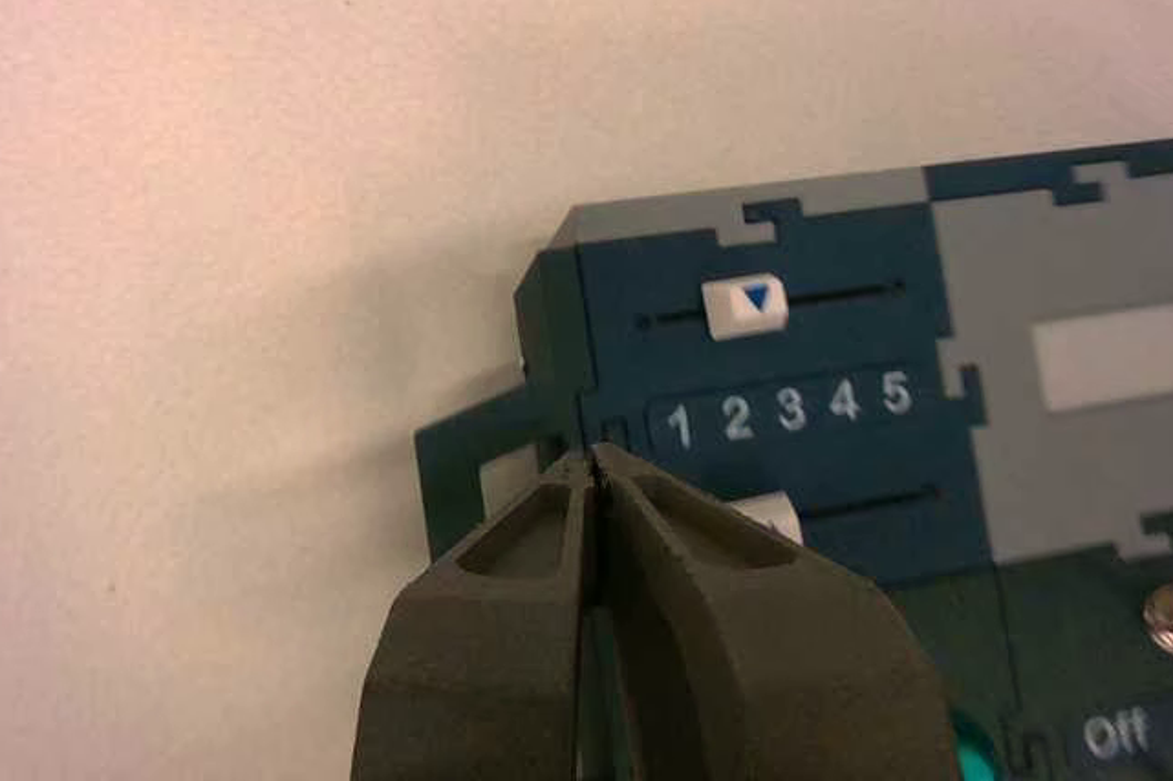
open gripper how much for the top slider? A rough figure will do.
~20 mm

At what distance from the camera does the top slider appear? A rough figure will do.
~192 mm

